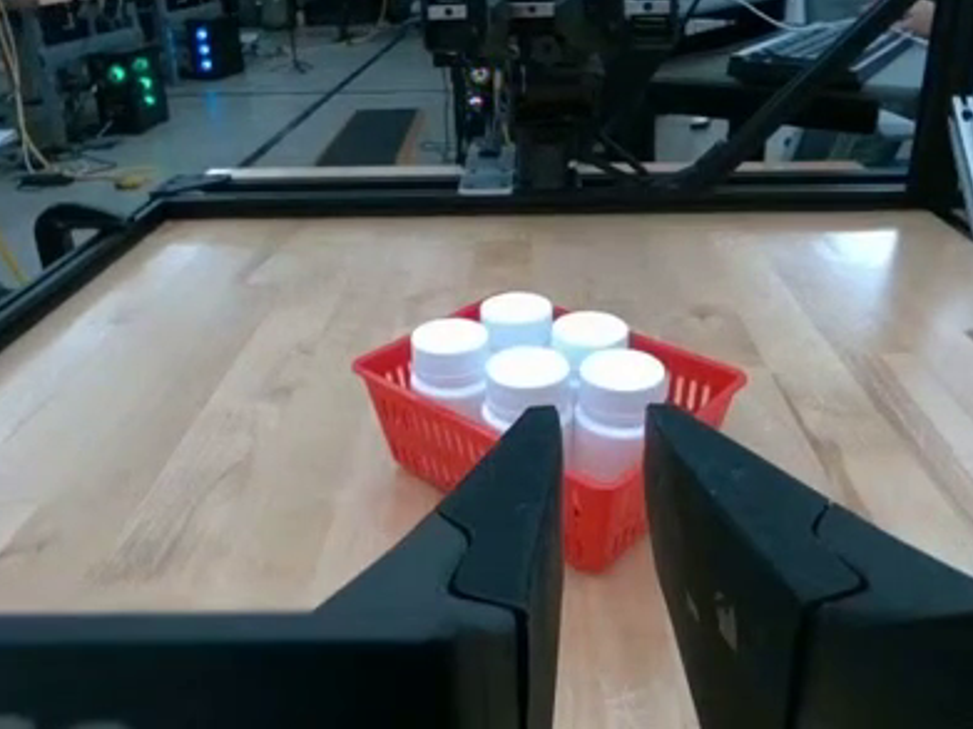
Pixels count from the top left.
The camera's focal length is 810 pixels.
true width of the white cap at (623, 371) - 37mm.
